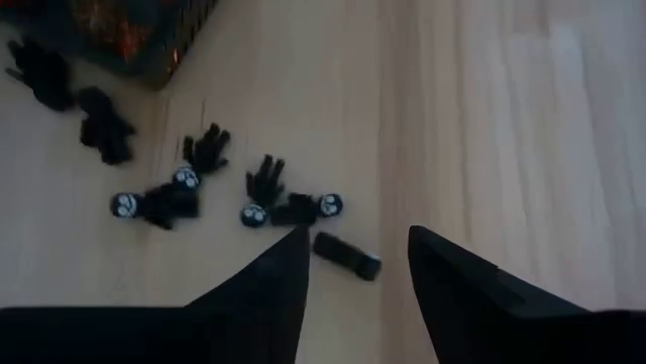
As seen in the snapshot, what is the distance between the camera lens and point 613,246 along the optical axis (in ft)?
0.629

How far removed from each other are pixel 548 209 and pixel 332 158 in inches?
5.11

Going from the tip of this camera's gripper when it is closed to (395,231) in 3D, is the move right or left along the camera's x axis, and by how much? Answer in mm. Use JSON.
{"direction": "right", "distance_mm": 24}

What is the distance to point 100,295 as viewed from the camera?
0.452 ft

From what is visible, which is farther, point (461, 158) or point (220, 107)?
point (461, 158)

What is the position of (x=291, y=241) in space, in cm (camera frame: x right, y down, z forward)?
(-1.0, 1.6, 9.2)

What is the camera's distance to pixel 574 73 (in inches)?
8.23

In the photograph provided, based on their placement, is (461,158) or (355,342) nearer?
(355,342)

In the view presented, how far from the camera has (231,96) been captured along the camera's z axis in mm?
164

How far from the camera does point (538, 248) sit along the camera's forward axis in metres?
0.182

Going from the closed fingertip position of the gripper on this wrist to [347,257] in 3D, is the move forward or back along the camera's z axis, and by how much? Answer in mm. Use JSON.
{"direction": "forward", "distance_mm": 42}

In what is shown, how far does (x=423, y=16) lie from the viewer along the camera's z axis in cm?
19.4

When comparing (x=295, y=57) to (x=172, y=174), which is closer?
(x=172, y=174)

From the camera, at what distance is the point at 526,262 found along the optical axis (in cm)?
17.9

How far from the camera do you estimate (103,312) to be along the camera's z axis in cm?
3.5

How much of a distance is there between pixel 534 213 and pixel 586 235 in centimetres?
3.6

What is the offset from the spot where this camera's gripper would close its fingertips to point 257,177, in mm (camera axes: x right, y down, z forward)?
(-43, -22, 44)

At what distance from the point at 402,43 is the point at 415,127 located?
0.166ft

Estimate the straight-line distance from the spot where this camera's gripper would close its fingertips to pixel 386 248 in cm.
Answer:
6.1

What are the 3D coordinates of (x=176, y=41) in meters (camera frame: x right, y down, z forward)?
(-0.069, -0.065, 0.150)

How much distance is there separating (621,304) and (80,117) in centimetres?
30.1

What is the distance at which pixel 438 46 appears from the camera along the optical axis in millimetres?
192

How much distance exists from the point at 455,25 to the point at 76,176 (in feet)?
0.714

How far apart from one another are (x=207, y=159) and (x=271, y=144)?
1.23 inches

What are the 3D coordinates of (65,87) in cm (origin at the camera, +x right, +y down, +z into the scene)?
(-11.8, -4.4, 14.6)
